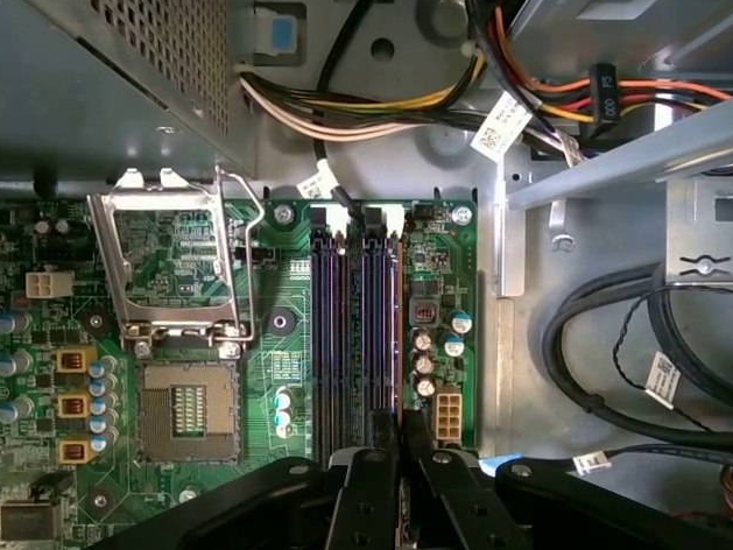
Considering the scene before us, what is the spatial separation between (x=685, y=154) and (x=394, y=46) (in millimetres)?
140

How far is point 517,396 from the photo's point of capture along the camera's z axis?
20.5 cm

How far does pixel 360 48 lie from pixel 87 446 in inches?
7.76

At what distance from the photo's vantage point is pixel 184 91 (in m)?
0.12

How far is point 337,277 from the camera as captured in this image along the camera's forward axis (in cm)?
18.2

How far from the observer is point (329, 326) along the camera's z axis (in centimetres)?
18.4

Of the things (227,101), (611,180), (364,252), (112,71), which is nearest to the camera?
(112,71)

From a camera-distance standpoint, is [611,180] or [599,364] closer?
[611,180]

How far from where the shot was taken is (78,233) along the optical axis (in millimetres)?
183

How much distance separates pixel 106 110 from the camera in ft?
0.34

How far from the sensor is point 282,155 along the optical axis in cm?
19.6

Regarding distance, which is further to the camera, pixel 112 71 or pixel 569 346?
pixel 569 346

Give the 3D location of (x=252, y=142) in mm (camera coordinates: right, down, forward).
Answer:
(-46, -54, 188)

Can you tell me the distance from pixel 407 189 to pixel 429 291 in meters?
0.04

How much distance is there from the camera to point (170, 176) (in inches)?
6.13

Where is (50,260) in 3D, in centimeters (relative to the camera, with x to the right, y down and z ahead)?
(-12.6, -0.6, 18.3)

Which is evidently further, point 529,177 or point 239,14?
point 529,177

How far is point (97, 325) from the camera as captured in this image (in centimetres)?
18.5

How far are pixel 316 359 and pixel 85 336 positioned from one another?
0.311 feet

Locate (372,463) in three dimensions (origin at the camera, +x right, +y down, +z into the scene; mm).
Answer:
(1, 46, 111)

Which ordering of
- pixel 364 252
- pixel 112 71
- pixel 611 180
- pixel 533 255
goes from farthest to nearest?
pixel 533 255 > pixel 364 252 > pixel 611 180 > pixel 112 71

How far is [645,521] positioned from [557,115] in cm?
12.9

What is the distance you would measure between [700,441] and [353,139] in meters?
0.18
